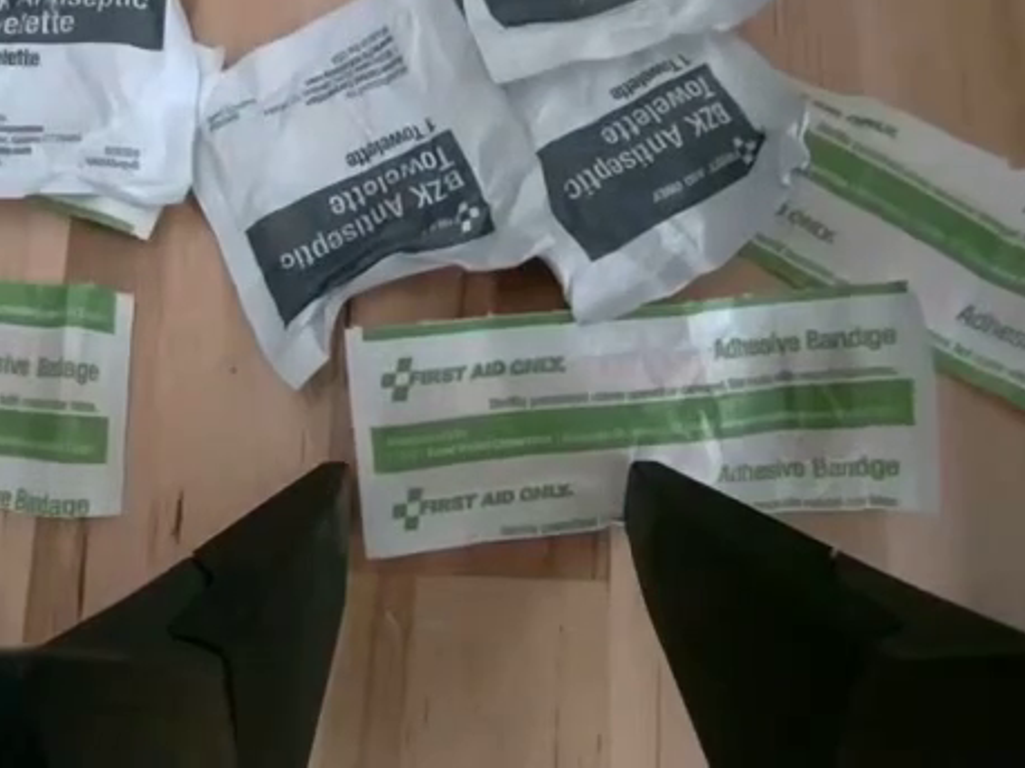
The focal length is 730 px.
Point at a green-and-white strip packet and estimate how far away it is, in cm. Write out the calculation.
Location: (762, 390)
Endpoints: (357, 444), (935, 395)
Size in the image = sqrt((935 - 357)^2 + (444 - 395)^2) = 580 px
Physical size: about 9.3 cm
Distance from the camera = focal length * physical size / size in the image = 730 * 9.3 / 580 = 11.7 cm
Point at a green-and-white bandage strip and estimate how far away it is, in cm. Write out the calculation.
Location: (911, 209)
Endpoints: (938, 356), (1017, 171)
Size in the image = sqrt((1017 - 938)^2 + (356 - 171)^2) = 201 px
Physical size: about 3.4 cm
Distance from the camera = focal length * physical size / size in the image = 730 * 3.4 / 201 = 12.3 cm
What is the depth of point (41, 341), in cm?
11.1
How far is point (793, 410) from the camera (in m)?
0.114
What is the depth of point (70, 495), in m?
0.108
